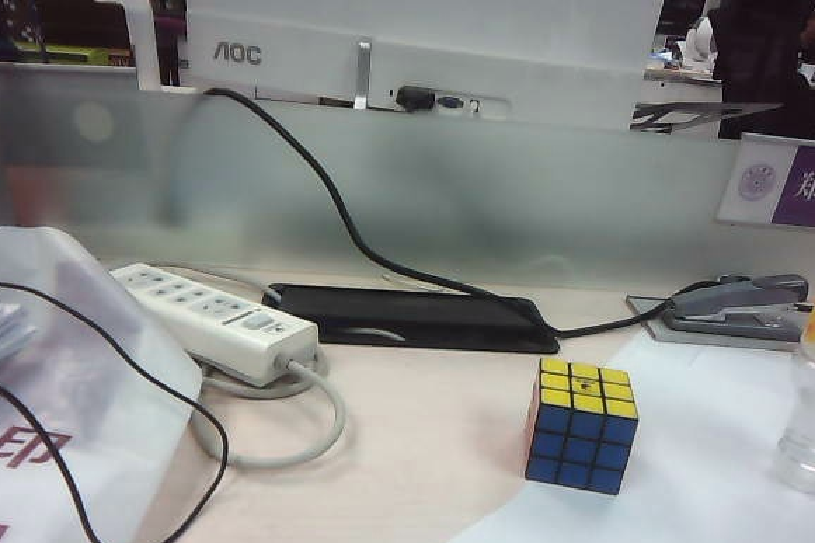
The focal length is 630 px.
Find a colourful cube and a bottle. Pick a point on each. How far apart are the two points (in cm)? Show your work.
Colourful cube: pixel (582, 414), depth ≈ 36.9 cm
Bottle: pixel (810, 448), depth ≈ 40.1 cm
Gap across the image ≈ 15.3 cm
Depth gap = 40.1 - 36.9 = 3.2 cm
Total distance = √(gap across the image² + depth gap²) = √(15.3² + 3.2²) = 15.6 cm
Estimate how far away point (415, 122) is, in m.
0.587
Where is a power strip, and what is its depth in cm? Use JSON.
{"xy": [246, 337], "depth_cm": 43.5}
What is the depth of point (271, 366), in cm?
43.5
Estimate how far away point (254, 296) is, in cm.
59.1
